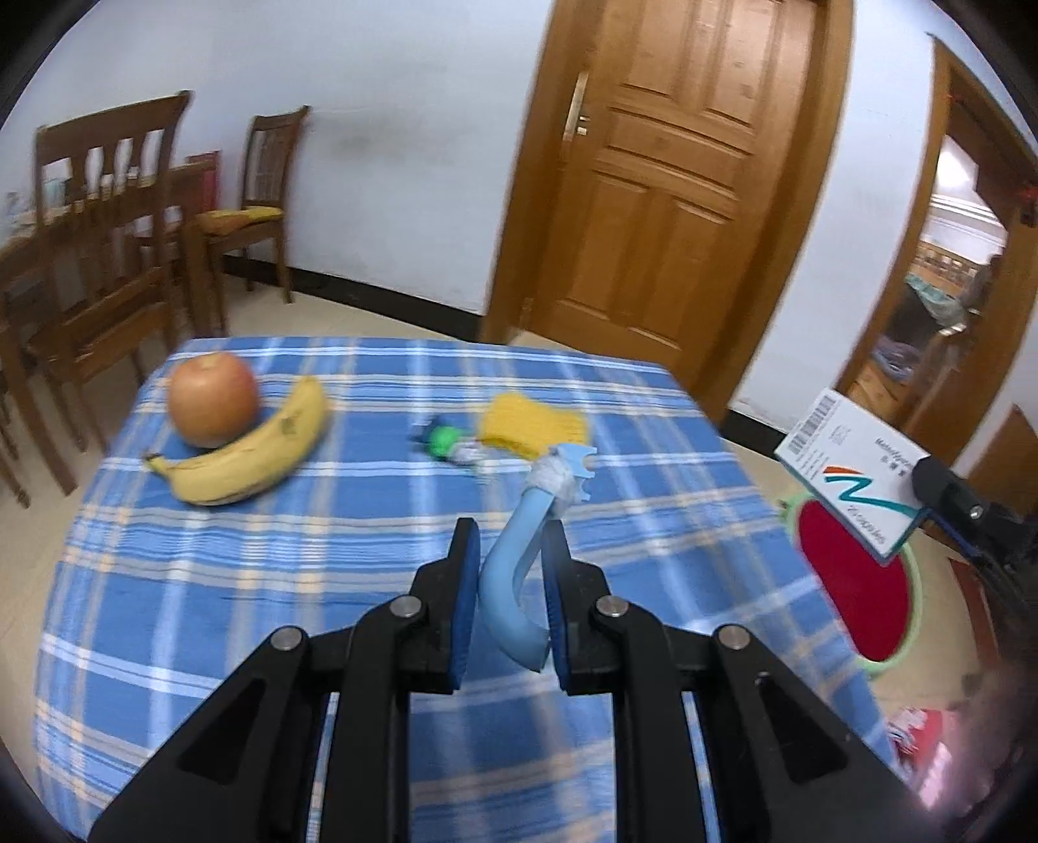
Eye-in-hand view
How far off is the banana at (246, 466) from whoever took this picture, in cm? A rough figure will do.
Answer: 20 cm
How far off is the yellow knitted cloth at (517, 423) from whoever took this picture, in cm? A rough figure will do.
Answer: 30 cm
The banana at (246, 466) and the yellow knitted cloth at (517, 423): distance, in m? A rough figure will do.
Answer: 0.19 m
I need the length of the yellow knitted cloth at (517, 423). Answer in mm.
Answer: 77 mm
